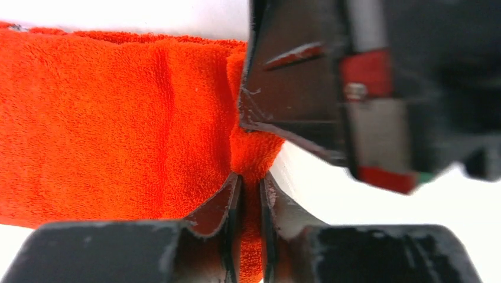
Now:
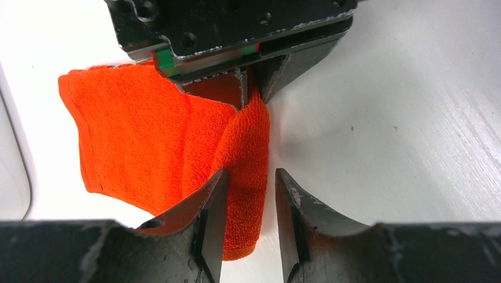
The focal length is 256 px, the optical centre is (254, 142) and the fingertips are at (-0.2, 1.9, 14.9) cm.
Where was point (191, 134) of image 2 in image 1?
[175, 143]
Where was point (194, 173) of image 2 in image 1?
[188, 189]
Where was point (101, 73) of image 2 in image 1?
[4, 37]
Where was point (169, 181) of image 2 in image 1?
[140, 201]
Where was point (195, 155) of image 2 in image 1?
[187, 169]
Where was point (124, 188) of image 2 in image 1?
[41, 211]
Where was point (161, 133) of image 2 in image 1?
[123, 137]
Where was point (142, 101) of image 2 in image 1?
[87, 90]
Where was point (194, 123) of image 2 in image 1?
[179, 129]
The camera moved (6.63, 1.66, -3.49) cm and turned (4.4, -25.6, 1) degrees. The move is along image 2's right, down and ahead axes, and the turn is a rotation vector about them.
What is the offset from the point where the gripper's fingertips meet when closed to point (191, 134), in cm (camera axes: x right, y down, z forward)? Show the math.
Same point in image 1: (175, 143)
Lens distortion: small
Without the rotation = (175, 143) rotated by (-4.4, 25.6, -1) degrees = (292, 163)
Shift in x = 292 - 191 = 101 px
Pixels from centre = 292 - 254 = 38 px
Depth = (focal length * move right - pixels from centre * move ahead) / shift = (256 * 6.63 - 38 * (-3.49)) / 101 = (1697.28 - (-132.62)) / 101 = 1829.9 / 101 = 18.1 cm
Right of the camera = (x - centre x) * depth / focal length = (191 - 254) * 18.1 / 256 = -4.5 cm
Down from the camera = (y - centre y) * depth / focal length = (134 - 142) * 18.1 / 256 = -0.6 cm
From the fingertips = (right, down, depth) - fingertips = (-4.5, -0.6, 18.1) - (-0.2, 1.9, 14.9) = (-4.3, -2.5, 3.2) cm
Is that point where the fingertips would close? no
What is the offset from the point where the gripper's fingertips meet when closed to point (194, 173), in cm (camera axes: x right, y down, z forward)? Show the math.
Same point in image 1: (188, 189)
Lens distortion: small
Without the rotation = (188, 189) rotated by (-4.4, 25.6, -1) degrees = (305, 209)
Shift in x = 305 - 194 = 111 px
Pixels from centre = 305 - 254 = 51 px
Depth = (focal length * move right - pixels from centre * move ahead) / shift = (256 * 6.63 - 51 * (-3.49)) / 111 = (1697.28 - (-177.99)) / 111 = 1875.27 / 111 = 16.9 cm
Right of the camera = (x - centre x) * depth / focal length = (194 - 254) * 16.9 / 256 = -4.0 cm
Down from the camera = (y - centre y) * depth / focal length = (173 - 142) * 16.9 / 256 = 2.0 cm
From the fingertips = (right, down, depth) - fingertips = (-4.0, 2.0, 16.9) - (-0.2, 1.9, 14.9) = (-3.8, 0.1, 2.0) cm
Is that point where the fingertips would close? maybe
